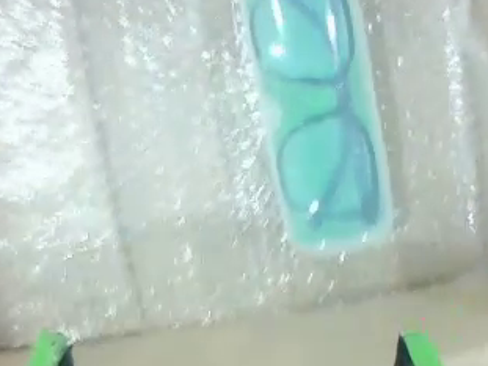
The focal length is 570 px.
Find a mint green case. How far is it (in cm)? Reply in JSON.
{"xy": [303, 18], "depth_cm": 27.4}
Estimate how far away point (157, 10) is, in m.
0.292
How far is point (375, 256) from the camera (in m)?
0.323
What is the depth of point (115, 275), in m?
0.326
